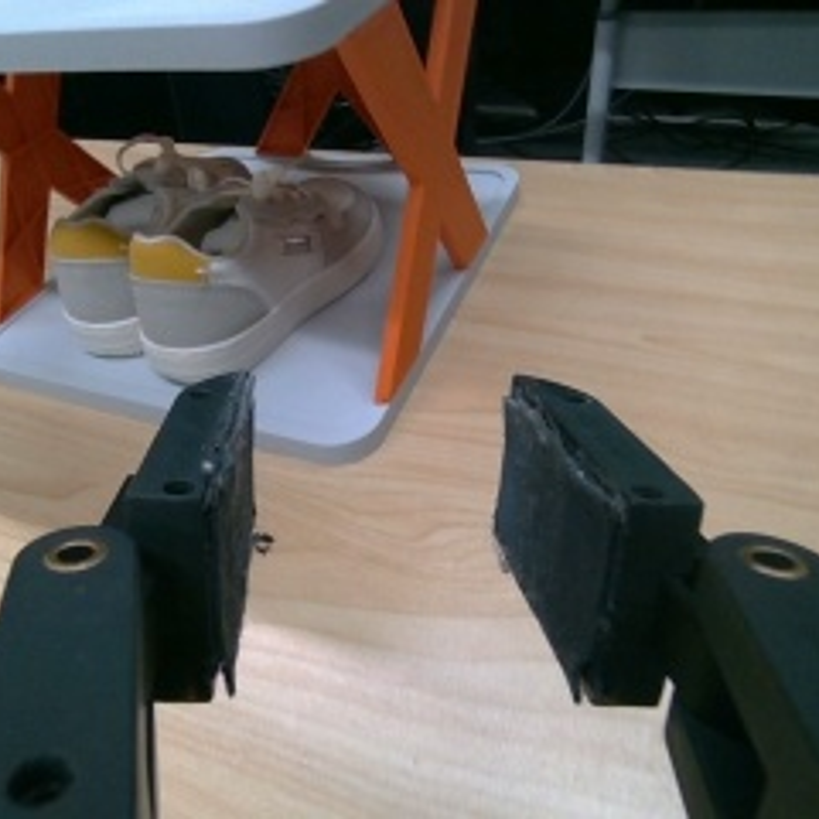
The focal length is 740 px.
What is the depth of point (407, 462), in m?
0.31
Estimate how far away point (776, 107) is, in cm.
172.1
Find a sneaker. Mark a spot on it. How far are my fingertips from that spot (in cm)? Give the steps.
Where the fingertips would meet: pixel (378, 452), depth ≈ 11.2 cm
Sneaker: pixel (141, 199), depth ≈ 38.7 cm
Forward = object depth − fingertip depth = 38.7 − 11.2 = 27.5 cm
Right of the fingertips ≈ -10.2 cm
Down from the fingertips ≈ -11.6 cm
Straight-line distance = √(forward² + right² + down²) = √(27.5² + (-10.2)² + (-11.6)²) = 31.5 cm
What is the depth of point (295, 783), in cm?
21.9
